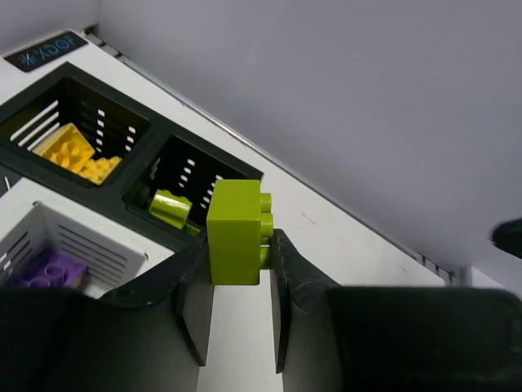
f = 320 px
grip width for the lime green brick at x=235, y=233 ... 2.5 centimetres
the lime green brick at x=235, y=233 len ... 4.4 centimetres
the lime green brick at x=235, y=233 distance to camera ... 11.7 centimetres
